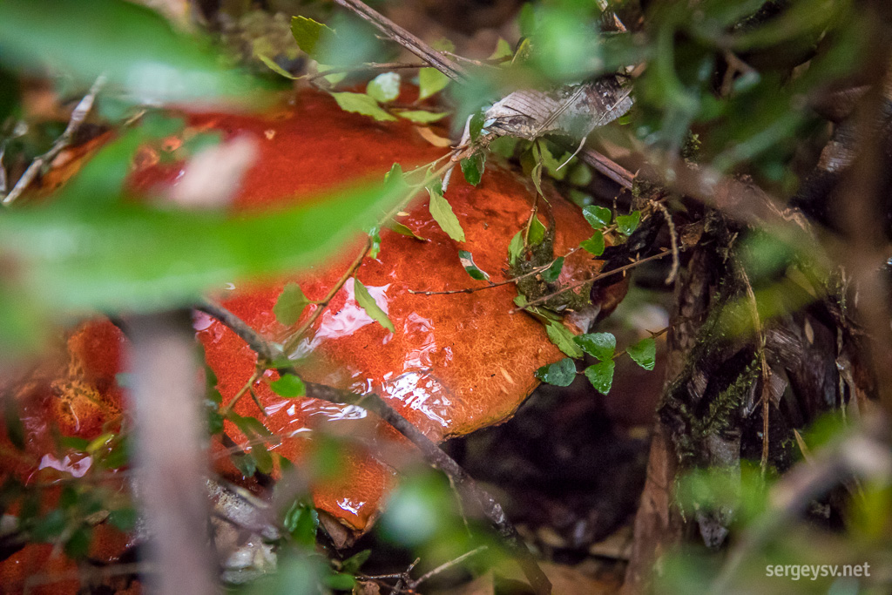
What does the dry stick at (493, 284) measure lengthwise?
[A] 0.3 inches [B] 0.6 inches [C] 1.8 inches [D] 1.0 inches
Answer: [C] 1.8 inches
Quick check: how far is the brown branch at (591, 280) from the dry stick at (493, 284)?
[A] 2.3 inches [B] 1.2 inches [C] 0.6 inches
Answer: [B] 1.2 inches
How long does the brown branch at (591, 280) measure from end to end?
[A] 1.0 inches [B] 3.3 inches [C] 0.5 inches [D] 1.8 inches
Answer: [D] 1.8 inches
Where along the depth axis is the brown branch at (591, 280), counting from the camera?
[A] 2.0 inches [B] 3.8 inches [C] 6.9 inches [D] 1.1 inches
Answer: [C] 6.9 inches
